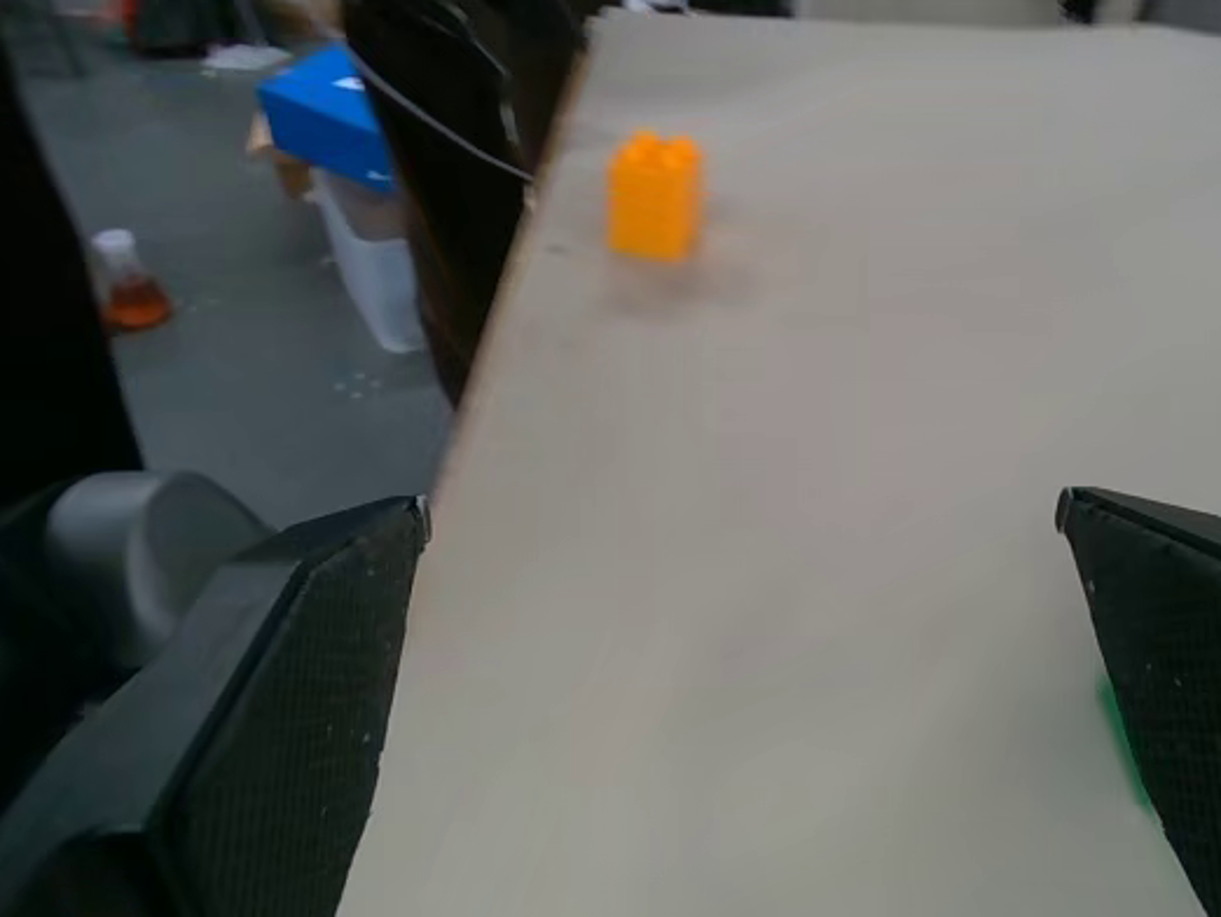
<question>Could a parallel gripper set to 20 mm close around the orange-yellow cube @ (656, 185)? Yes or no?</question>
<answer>no</answer>
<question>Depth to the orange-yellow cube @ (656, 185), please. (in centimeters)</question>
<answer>36.3 cm</answer>
